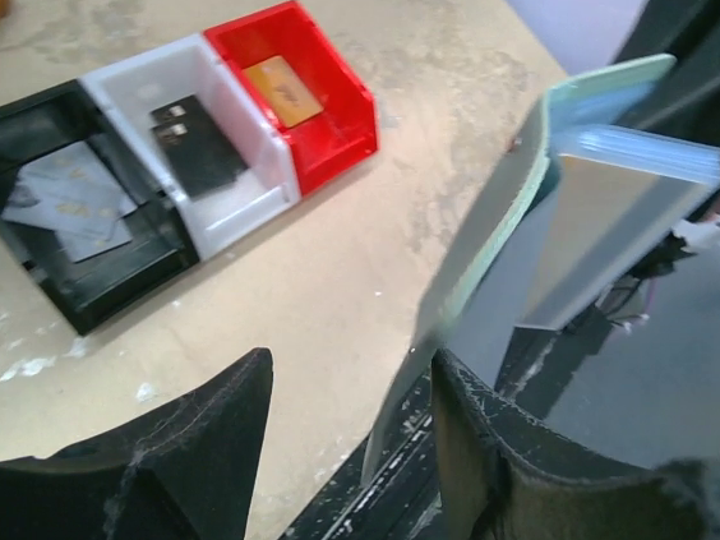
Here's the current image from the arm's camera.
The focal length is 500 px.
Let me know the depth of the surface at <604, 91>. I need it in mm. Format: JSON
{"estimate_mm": 150}

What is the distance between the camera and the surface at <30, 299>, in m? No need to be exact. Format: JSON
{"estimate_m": 0.44}

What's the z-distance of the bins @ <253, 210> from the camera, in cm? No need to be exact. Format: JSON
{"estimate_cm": 49}

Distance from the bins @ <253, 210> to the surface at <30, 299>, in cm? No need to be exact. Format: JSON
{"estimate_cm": 21}

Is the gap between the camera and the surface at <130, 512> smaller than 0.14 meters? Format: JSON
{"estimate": true}

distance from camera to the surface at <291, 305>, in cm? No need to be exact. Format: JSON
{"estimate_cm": 52}

